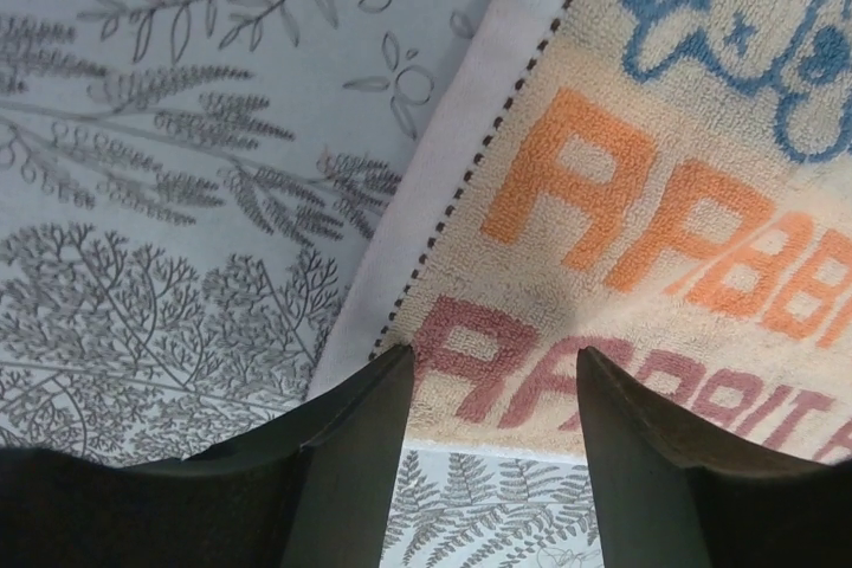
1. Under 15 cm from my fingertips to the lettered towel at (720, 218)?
Yep.
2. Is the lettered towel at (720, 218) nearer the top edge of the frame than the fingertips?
Yep.
